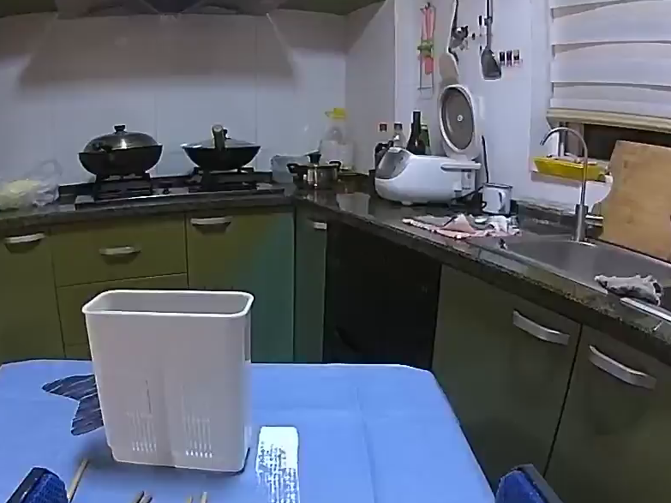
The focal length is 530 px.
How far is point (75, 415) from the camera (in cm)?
57.8
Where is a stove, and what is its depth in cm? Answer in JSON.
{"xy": [100, 192], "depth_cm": 185.1}
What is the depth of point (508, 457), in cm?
94.2
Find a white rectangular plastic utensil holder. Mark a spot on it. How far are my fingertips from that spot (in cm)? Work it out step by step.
Where the fingertips would meet: pixel (279, 476), depth ≈ 12.9 cm
White rectangular plastic utensil holder: pixel (172, 355), depth ≈ 43.7 cm
Forward = object depth − fingertip depth = 43.7 − 12.9 = 30.8 cm
Right of the fingertips ≈ -8.7 cm
Down from the fingertips ≈ -1.6 cm
Distance = √(forward² + right² + down²) = √(30.8² + (-8.7)² + (-1.6)²) = 32.0 cm
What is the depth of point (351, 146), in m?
2.346
